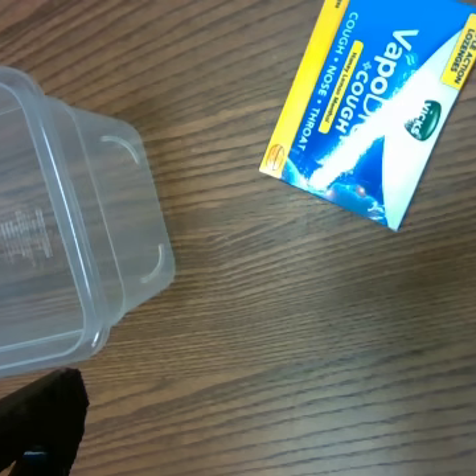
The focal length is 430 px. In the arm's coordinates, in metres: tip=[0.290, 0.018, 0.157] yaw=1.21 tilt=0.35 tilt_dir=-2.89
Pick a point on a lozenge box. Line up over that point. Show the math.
Lozenge box: at (394, 48)
Spot straight below the gripper: (341, 255)
Gap right in the picture ≈ 0.025 m
Gap up in the picture ≈ 0.109 m
Picture right, in the arm's axes = (cos(yaw), sin(yaw)) = (cos(1.21), sin(1.21)) = (0.353, 0.936)
Picture up, in the arm's axes = (-sin(yaw), cos(yaw)) = (-0.936, 0.353)
Move = gap right * picture right + gap up * picture up = 0.025 * (0.353, 0.936) + 0.109 * (-0.936, 0.353) = (-0.093, 0.062) m
Goal = tip + move = (0.290, 0.018) + (-0.093, 0.062) = (0.197, 0.080) m
Length of the move = sqrt((-0.093)^2 + 0.062^2) = 0.112 m
Lined up already (within 0.02 m)? 0.112 >= 0.02, so no
